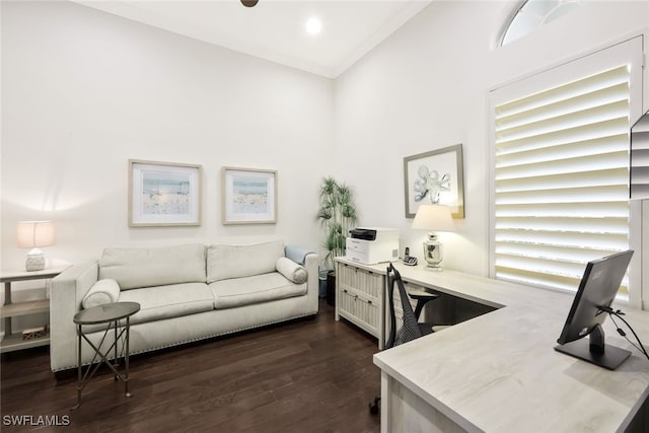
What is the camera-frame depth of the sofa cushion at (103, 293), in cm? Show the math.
Edge pixels: (83, 299), (120, 291)
True size across the line of sight ≈ 30.7 cm
Size in pixels = sqrt((120 - 83)^2 + (299 - 291)^2) = 38 px
Focal length ≈ 280 px
Distance from the camera = focal length * true size / size in pixels = 280 * 30.7 / 38 = 226.2 cm
